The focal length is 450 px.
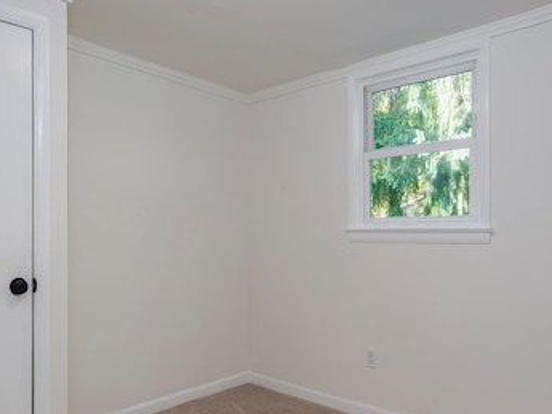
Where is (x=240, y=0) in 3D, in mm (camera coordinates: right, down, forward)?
(-166, -1048, 2407)

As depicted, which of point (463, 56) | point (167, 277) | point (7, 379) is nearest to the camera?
point (7, 379)

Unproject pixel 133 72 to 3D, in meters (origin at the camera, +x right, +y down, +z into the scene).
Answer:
(-0.95, -0.90, 3.23)

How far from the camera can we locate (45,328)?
221cm

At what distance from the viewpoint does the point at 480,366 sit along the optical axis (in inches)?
97.1

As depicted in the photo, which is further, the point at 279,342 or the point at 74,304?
the point at 279,342

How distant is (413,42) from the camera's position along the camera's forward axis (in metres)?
2.82

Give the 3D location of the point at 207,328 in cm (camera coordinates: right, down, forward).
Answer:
(-53, 97, 357)

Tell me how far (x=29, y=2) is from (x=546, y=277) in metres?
2.90

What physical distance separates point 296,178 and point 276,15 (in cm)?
132

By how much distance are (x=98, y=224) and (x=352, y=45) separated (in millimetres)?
1994

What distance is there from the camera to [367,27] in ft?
8.71

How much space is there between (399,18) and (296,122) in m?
1.24

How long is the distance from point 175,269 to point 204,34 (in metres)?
1.64

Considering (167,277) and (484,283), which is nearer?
(484,283)

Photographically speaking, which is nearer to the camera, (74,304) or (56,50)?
(56,50)

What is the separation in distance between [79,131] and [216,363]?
2.00m

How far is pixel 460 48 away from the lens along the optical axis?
266cm

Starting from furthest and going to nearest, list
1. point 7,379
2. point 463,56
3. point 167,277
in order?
point 167,277 > point 463,56 > point 7,379

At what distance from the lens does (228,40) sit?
287 centimetres

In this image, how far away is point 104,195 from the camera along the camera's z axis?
3063mm

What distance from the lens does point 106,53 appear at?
309 centimetres

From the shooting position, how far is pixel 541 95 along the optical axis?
7.66 ft
